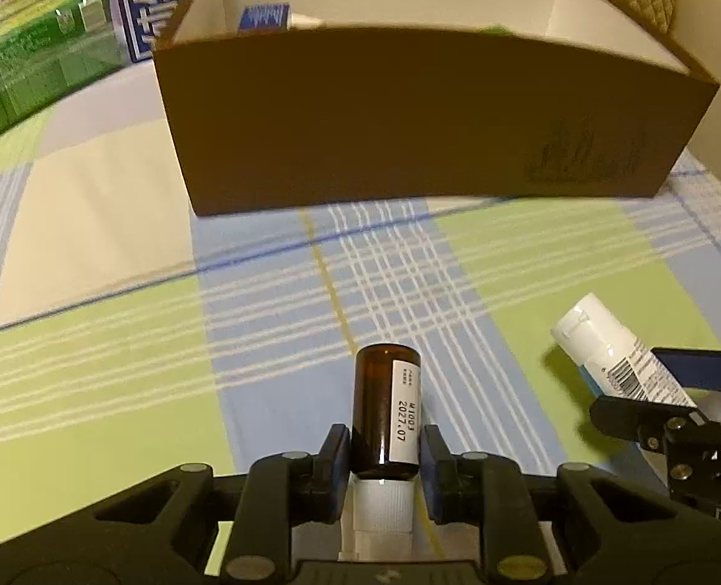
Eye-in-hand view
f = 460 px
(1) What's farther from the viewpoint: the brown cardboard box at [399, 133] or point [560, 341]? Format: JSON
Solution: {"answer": "brown cardboard box at [399, 133]"}
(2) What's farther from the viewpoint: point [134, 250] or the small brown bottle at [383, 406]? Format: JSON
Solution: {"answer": "point [134, 250]"}
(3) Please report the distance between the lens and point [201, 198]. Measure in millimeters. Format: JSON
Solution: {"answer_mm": 266}
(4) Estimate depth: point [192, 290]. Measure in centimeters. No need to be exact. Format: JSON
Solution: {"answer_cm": 25}
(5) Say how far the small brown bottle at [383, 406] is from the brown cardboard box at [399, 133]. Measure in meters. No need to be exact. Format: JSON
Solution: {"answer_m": 0.16}
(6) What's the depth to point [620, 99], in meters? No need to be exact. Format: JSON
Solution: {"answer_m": 0.23}
